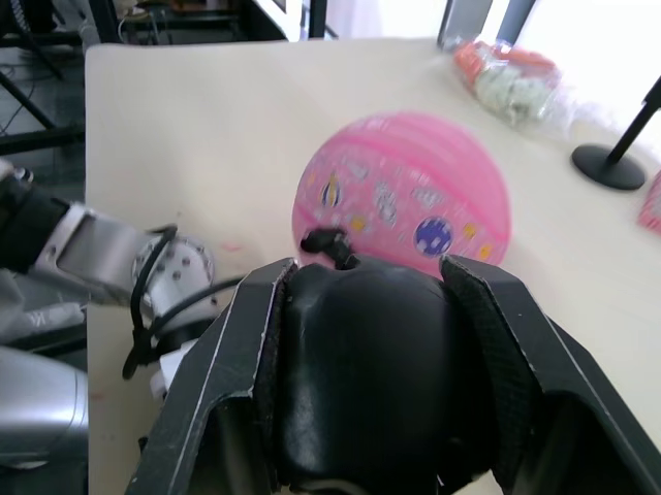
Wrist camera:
Which of the black handle near (367, 361) and the ball near (413, 197) is the camera farther from? Reply in plain English. -> That's the ball.
Who's closer to the camera, the spot at pixel (266, 271) or the spot at pixel (572, 86)? Reply in plain English. -> The spot at pixel (266, 271) is the nearer one.
The spot at pixel (135, 362) is less than 57 cm from camera, true? Reply YES or NO. -> YES
What's the depth of the spot at pixel (357, 319) in this frame, in centimeters? Reply in plain English. -> About 7 cm from the camera.
Check: the spot at pixel (377, 316) nearer than 5 cm to camera? Reply YES or NO. -> NO
Where along the depth axis is the spot at pixel (405, 310), counting from the camera, in centimeters? Reply in plain English. -> About 7 cm from the camera.
I'm checking: the spot at pixel (313, 370) further than 20 cm from the camera? Reply YES or NO. -> NO
